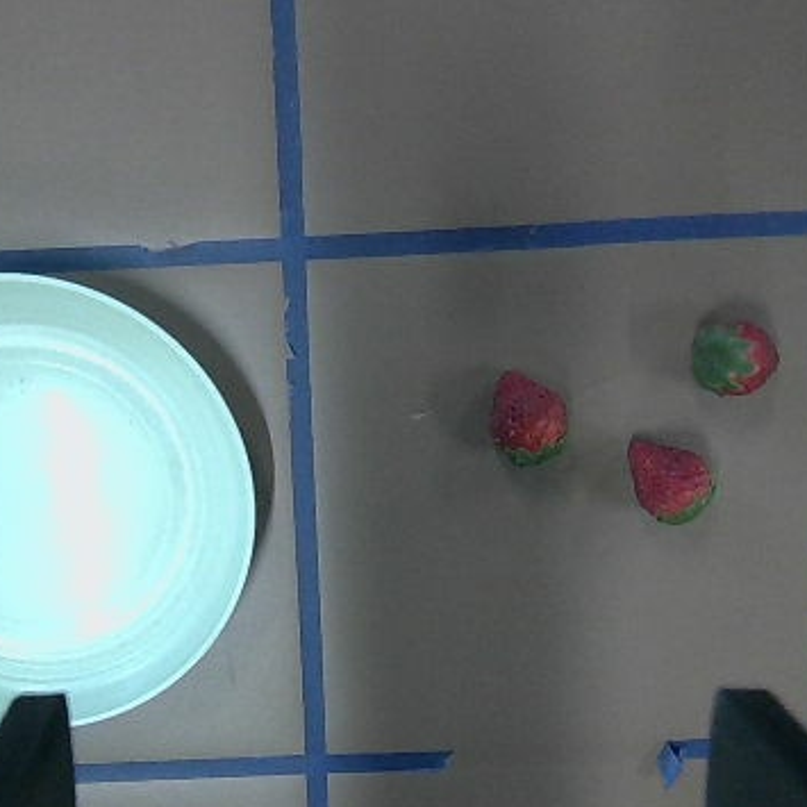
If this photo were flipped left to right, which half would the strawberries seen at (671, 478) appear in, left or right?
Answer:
Left.
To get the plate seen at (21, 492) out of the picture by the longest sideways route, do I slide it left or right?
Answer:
Right.
